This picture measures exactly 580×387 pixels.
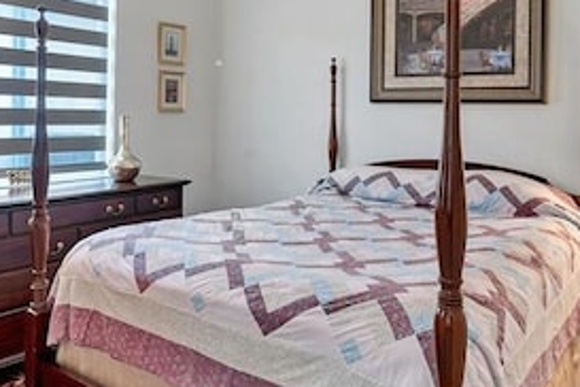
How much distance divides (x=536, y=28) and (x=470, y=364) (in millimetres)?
2434

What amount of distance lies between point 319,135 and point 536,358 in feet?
8.46

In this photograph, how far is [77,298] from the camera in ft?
7.19

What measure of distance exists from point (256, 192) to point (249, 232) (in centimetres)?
215

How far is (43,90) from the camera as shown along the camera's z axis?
91.7 inches

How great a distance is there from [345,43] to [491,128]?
1202mm

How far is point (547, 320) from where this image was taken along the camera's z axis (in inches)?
80.4

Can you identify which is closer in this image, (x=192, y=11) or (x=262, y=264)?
(x=262, y=264)

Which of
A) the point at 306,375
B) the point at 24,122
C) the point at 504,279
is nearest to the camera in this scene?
the point at 306,375

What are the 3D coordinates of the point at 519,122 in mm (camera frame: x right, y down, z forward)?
(1346, -429, 3392)

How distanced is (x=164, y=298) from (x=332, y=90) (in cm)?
246

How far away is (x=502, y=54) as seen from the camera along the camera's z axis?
11.1 ft

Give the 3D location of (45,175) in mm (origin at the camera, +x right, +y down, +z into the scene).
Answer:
(-1014, -81, 2365)

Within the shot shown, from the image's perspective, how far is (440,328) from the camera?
1384mm

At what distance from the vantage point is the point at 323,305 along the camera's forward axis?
5.41ft

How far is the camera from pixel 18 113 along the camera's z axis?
348cm

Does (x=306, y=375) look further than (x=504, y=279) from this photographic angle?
No

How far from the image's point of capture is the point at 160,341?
6.28 feet

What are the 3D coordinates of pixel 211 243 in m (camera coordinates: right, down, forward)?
(-0.30, 0.18, 2.22)

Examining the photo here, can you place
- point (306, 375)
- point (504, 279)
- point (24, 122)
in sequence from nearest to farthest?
point (306, 375), point (504, 279), point (24, 122)

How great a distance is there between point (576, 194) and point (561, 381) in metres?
1.28

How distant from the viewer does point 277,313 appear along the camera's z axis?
1.67m

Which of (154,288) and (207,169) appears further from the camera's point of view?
(207,169)
